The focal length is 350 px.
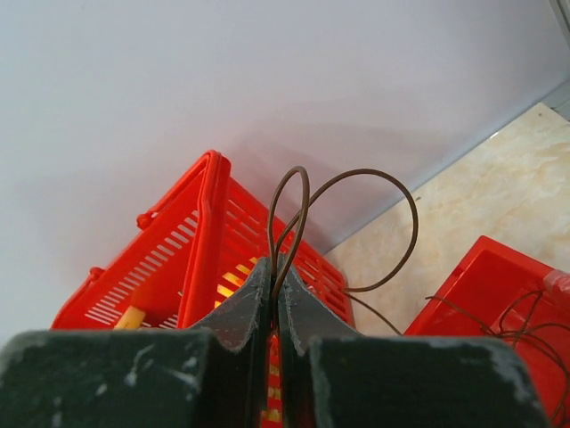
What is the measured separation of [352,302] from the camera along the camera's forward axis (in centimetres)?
43.3

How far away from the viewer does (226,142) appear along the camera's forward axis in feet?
1.316

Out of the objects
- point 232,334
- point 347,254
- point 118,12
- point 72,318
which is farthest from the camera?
point 72,318

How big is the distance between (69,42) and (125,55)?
49 millimetres

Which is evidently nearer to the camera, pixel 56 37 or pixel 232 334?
pixel 232 334

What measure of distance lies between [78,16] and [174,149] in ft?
0.490

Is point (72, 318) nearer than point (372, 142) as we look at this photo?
No

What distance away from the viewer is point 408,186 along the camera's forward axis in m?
0.453

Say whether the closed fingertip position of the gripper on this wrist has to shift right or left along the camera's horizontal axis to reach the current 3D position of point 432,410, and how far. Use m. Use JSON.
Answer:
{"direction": "right", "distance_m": 0.016}

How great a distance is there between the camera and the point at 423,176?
0.444 metres

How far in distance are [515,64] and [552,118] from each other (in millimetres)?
67

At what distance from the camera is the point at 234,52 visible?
0.336 metres

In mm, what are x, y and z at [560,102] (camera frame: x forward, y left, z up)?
(365, -292, 122)

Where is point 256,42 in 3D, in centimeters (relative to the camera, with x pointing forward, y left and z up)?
(33.1, 2.7, 16.6)

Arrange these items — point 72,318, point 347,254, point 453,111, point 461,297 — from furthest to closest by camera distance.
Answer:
1. point 72,318
2. point 347,254
3. point 453,111
4. point 461,297

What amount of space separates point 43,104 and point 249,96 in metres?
0.215

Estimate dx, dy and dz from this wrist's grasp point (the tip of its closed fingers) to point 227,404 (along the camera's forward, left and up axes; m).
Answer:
(-0.110, 0.003, -0.001)

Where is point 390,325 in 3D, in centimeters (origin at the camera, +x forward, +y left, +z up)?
(37.5, -11.4, -11.7)

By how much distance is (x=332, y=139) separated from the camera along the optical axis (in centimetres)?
40.6

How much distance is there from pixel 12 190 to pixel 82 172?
0.097m

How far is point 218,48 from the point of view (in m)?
0.333

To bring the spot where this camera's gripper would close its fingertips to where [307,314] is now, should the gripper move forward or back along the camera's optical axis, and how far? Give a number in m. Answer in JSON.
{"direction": "back", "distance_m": 0.062}

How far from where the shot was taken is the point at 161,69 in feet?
1.127

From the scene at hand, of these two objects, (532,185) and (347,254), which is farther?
(347,254)

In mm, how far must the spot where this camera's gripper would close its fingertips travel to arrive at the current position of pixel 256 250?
193

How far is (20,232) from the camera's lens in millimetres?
478
